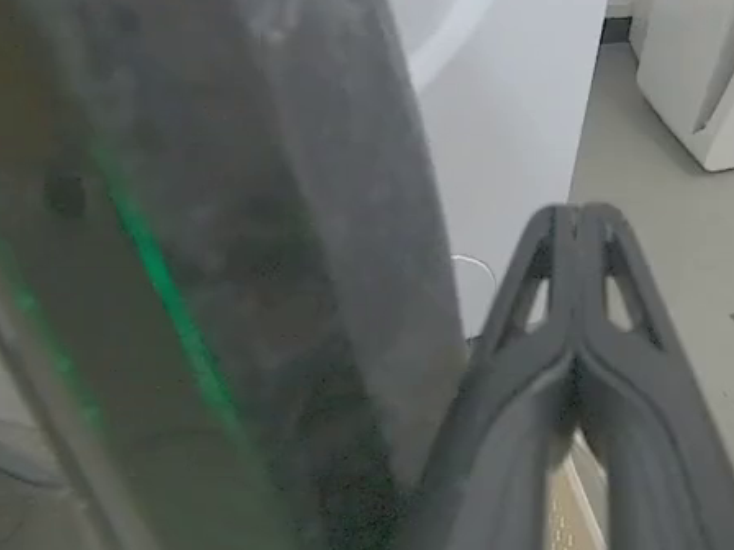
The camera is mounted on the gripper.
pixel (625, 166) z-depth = 37 in
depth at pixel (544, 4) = 19 in
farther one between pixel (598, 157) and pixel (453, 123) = Pixel (598, 157)
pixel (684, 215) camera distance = 34 in
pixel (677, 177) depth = 36 in
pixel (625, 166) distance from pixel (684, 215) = 4 in
